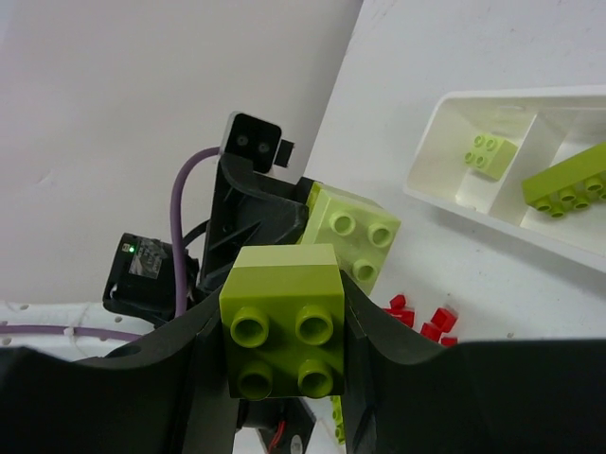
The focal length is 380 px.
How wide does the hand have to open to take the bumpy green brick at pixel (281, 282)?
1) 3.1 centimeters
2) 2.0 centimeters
1

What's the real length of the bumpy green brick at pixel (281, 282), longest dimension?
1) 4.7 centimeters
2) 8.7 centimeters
1

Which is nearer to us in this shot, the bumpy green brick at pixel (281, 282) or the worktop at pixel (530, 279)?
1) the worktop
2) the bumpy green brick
2

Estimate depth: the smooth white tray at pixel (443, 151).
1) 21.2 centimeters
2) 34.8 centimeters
2

